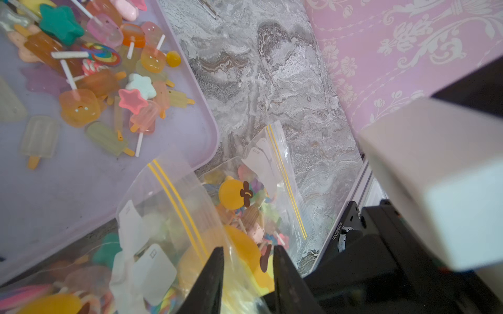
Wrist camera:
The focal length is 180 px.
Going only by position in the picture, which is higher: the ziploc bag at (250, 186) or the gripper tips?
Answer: The ziploc bag at (250, 186).
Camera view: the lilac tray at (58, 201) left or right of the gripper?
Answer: Left.
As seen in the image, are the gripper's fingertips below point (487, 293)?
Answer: No.
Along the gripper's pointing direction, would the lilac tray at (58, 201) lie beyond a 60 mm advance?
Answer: No.
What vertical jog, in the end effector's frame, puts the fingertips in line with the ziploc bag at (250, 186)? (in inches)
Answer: Down: 0.9 in.
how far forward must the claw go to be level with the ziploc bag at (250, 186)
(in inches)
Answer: About 3.4 in.
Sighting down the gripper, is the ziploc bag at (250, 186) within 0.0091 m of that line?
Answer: No.
